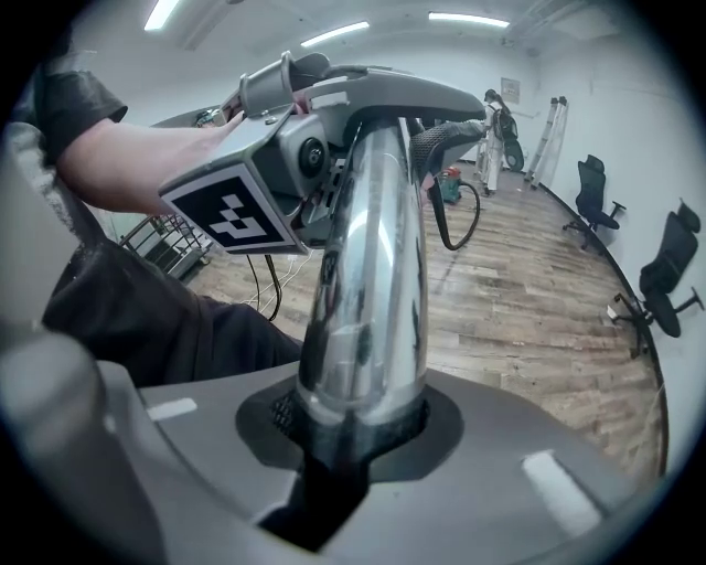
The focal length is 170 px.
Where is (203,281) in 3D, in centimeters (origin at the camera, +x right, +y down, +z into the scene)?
(-187.3, 7.2, 167.1)

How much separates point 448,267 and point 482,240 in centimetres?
59.6

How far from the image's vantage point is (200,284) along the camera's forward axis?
5.431 feet

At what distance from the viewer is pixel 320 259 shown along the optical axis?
153.5 centimetres

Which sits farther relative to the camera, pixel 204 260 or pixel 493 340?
pixel 204 260

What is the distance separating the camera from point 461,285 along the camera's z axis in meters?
1.082

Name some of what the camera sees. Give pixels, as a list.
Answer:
- chrome tube (365, 287)
- ladder (549, 131)

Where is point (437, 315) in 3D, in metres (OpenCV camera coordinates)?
(0.520, 0.243, 0.968)

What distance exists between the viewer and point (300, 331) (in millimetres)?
1052

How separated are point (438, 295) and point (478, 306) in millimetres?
279

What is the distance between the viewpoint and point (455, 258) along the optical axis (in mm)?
1265

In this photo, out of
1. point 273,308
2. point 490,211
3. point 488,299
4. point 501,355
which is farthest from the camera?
point 490,211

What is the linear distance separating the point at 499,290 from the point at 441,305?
0.477m

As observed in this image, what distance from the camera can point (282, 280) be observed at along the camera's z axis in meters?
1.427

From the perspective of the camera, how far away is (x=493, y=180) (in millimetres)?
1946

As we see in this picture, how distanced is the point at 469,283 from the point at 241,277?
2100mm

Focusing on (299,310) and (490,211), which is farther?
(490,211)

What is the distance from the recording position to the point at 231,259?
6.118 ft
